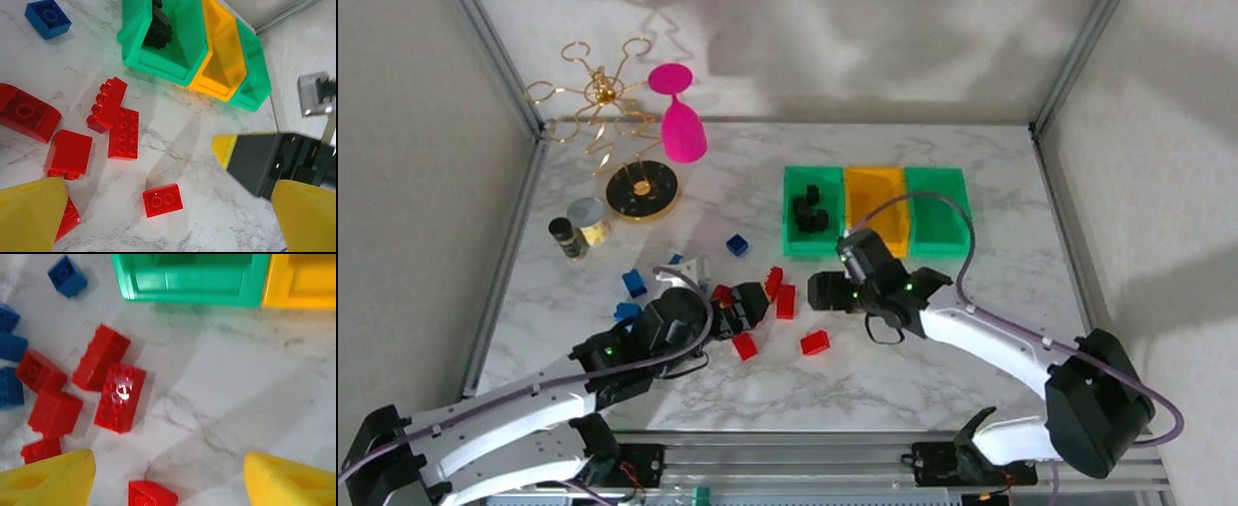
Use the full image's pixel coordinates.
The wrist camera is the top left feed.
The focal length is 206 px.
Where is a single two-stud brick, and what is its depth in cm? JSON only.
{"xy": [163, 200], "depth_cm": 26.4}
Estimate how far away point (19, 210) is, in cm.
6.5
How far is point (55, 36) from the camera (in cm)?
24.0
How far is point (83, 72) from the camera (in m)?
0.258
